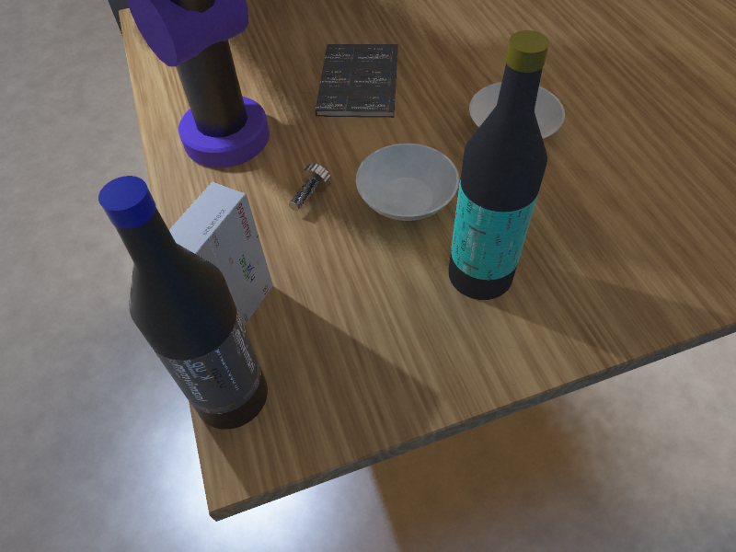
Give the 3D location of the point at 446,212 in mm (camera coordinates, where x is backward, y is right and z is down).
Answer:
(-744, 101, -82)

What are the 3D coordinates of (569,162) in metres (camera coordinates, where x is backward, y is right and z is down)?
(-0.789, 0.274, -0.155)

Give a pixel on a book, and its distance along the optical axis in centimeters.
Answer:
(358,81), 89.2 centimeters

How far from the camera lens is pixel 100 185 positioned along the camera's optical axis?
1.699 m

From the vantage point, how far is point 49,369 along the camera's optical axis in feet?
4.424

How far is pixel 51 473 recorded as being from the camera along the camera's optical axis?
120.6 centimetres

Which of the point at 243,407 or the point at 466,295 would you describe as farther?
the point at 466,295

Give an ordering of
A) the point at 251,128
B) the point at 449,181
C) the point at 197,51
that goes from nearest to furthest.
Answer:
the point at 197,51
the point at 449,181
the point at 251,128

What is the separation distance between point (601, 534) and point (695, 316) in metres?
0.646

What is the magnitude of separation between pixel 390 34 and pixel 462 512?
89.9cm

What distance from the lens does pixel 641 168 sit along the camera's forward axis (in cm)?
77.7

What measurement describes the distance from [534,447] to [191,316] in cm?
96.5

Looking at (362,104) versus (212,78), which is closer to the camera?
(212,78)

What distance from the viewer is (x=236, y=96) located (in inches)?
30.06

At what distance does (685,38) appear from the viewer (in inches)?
37.32

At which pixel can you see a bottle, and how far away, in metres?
(186,312), 0.426 metres

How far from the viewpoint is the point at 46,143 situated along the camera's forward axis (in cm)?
181.8

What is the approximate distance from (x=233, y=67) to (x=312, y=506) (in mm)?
834

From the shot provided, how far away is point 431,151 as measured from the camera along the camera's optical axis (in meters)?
0.761
